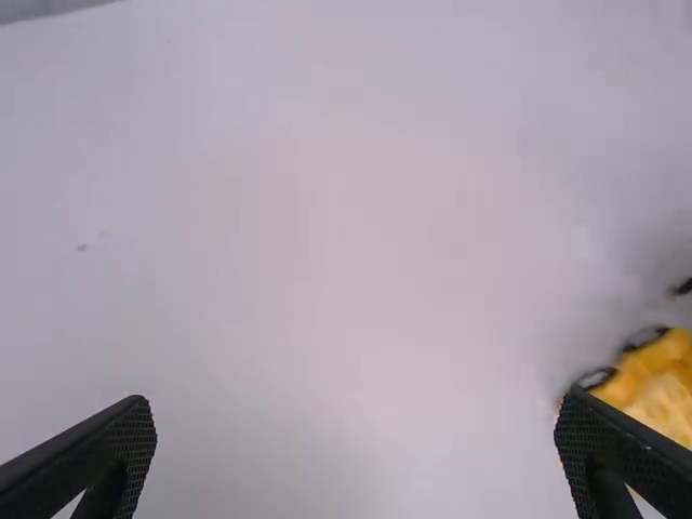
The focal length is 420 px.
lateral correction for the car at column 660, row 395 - Right.
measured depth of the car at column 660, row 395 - 21cm.
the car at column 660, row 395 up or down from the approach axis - Down.
